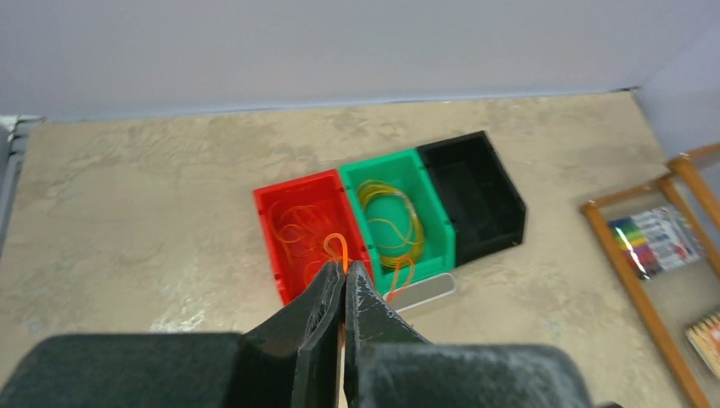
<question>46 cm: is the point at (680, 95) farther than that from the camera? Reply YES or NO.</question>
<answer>YES</answer>
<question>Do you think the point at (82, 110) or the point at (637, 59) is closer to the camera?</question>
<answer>the point at (82, 110)</answer>
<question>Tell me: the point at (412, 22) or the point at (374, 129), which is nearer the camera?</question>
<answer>the point at (412, 22)</answer>
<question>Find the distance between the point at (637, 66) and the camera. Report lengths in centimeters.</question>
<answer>approx. 70.4 cm</answer>
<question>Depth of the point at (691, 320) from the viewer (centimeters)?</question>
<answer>approx. 55.9 cm</answer>
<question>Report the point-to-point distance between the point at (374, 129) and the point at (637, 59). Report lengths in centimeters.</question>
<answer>approx. 52.0 cm</answer>
